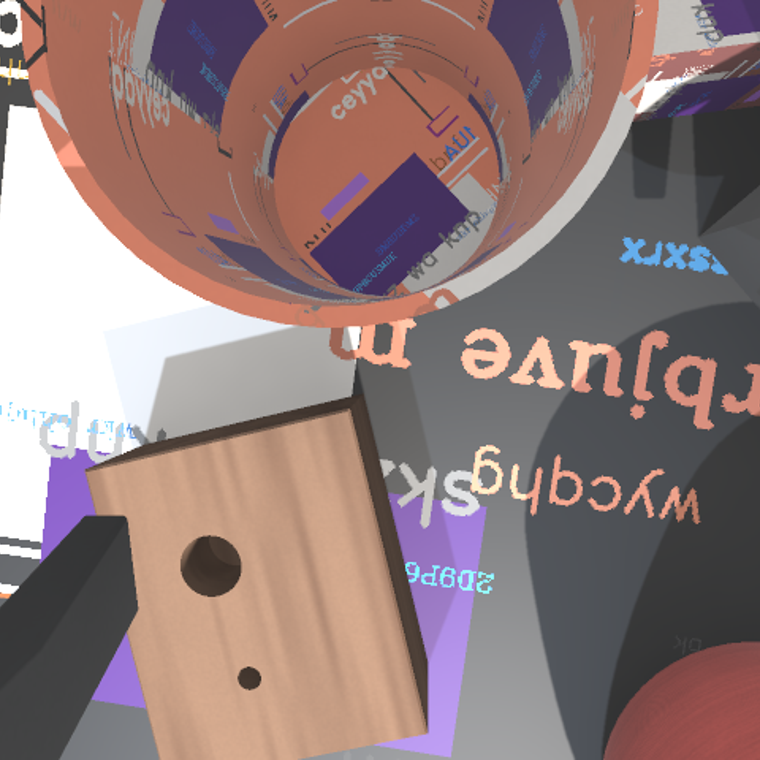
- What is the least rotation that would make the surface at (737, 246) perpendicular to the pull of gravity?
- 90 deg.
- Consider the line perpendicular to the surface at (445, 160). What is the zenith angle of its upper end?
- 0 deg.
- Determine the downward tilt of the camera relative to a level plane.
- 85 deg.
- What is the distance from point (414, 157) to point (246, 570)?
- 3.6 in.
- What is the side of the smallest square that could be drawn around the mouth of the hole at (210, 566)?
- 0.5 in.
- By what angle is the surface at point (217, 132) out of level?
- 87 deg.
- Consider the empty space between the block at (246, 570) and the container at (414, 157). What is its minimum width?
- 0.7 in.
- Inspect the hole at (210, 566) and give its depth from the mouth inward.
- 0.8 in.
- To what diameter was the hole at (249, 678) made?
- 0.2 in.
